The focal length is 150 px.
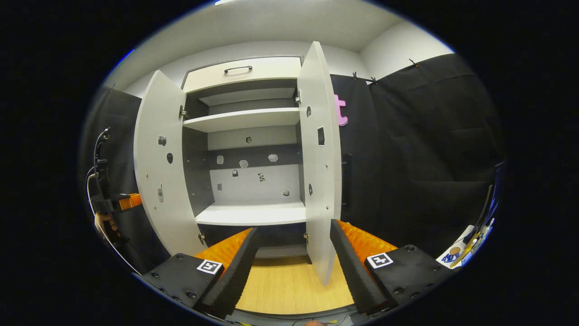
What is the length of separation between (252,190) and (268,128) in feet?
0.568

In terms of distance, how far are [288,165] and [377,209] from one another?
1.292 ft

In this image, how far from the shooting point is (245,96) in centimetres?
27.4

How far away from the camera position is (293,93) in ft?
0.905

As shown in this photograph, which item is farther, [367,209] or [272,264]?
[367,209]

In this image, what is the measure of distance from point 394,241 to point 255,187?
1.785 feet

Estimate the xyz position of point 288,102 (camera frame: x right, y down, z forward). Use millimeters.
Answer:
(-4, -173, 315)

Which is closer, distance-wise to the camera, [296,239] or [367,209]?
[296,239]

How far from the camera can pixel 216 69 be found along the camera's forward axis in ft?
0.590

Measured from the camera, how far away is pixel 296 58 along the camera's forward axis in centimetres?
19.6

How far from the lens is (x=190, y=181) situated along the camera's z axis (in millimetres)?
226

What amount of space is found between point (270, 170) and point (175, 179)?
213mm

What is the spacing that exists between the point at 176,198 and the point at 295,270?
28.9cm

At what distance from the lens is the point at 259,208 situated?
0.962ft

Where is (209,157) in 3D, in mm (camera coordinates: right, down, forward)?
(-201, -25, 318)

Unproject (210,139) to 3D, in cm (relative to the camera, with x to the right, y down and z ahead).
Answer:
(-19.9, -7.7, 31.4)

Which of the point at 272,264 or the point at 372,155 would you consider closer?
the point at 272,264

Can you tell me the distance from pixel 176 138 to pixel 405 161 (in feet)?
1.910

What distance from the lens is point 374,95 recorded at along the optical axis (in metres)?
0.424

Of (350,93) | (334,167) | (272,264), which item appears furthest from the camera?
(350,93)

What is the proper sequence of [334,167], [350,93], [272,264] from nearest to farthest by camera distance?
[334,167], [272,264], [350,93]

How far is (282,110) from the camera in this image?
0.697ft

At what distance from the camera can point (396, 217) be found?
0.381 metres
